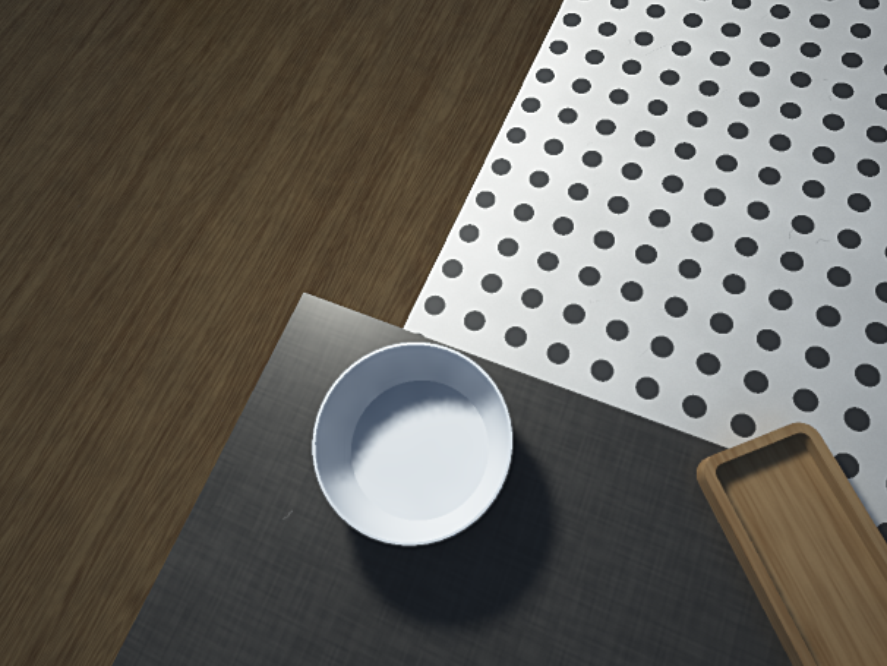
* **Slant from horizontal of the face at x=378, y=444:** 0°
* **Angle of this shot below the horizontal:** 70°
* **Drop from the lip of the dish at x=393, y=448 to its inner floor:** 0.027 meters
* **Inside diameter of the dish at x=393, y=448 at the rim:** 0.084 meters
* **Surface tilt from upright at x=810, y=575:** 90°
